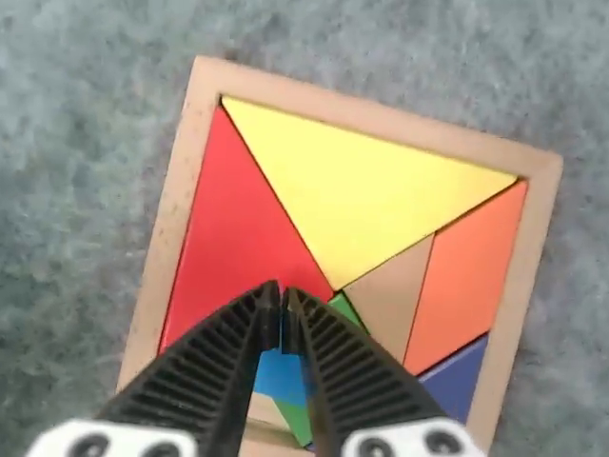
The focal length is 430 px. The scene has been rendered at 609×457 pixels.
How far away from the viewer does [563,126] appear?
0.150m

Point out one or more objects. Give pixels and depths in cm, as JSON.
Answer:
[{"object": "square wooden tray", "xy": [182, 190], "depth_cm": 13.8}]

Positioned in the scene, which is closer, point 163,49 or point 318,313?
point 318,313

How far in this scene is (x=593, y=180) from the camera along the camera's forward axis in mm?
151

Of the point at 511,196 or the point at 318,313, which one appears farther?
the point at 511,196

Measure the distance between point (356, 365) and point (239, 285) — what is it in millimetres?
55

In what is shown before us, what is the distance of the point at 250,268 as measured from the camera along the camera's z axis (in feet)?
0.453

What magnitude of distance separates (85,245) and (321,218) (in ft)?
0.261

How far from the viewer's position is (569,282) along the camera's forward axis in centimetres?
15.1

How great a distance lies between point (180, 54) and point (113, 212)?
5.7 cm

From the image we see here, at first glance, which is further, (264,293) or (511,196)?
(511,196)

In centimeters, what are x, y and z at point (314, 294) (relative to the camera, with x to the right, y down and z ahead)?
(0.5, 2.3, 13.8)

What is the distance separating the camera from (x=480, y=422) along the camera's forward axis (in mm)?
141

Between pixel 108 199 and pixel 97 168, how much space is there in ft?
0.036

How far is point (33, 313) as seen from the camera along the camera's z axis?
5.71 inches

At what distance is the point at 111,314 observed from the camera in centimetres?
14.6

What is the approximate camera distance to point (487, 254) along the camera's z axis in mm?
141

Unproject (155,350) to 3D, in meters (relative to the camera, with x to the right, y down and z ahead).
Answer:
(-0.046, 0.041, 0.139)
